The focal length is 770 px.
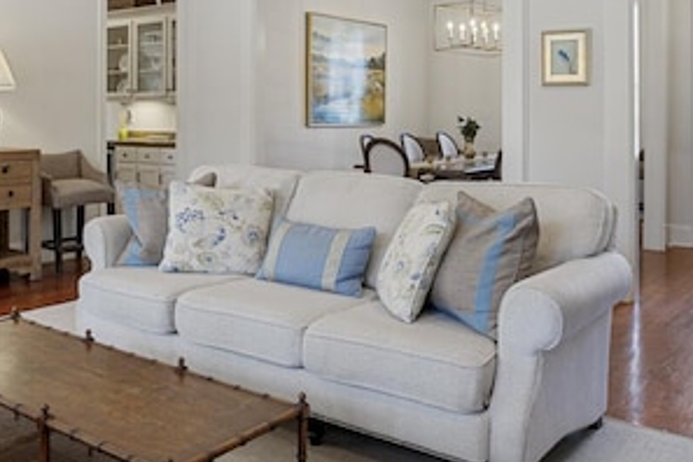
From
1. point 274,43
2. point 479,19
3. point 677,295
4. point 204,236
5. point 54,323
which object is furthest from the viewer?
point 479,19

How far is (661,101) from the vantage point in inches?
266

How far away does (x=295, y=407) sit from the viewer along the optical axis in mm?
2031

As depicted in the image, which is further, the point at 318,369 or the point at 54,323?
the point at 54,323

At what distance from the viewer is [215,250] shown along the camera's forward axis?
3279 mm

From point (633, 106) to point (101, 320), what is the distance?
10.5 feet

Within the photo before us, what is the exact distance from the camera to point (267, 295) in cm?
294

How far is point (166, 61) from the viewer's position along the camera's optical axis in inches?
316

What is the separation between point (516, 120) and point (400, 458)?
2.83 metres

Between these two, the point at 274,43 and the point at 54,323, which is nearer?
the point at 54,323

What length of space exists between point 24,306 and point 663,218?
520 centimetres

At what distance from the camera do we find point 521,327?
2291mm

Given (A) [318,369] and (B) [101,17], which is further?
(B) [101,17]

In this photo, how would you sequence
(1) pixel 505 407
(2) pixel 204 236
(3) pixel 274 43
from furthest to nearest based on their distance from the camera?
(3) pixel 274 43, (2) pixel 204 236, (1) pixel 505 407

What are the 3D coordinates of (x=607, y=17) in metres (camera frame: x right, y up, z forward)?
(1.54, 1.27, 4.54)

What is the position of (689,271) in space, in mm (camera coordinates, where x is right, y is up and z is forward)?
(2503, -280, 5867)

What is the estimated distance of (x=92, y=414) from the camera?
198 cm

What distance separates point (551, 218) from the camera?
2869mm

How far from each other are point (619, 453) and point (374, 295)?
0.99m

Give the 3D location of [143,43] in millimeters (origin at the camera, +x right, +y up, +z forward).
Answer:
(-2239, 2070, 8255)

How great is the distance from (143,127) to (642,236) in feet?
17.4

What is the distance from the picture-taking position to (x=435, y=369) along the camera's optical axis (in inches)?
93.1

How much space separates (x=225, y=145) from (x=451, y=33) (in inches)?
137
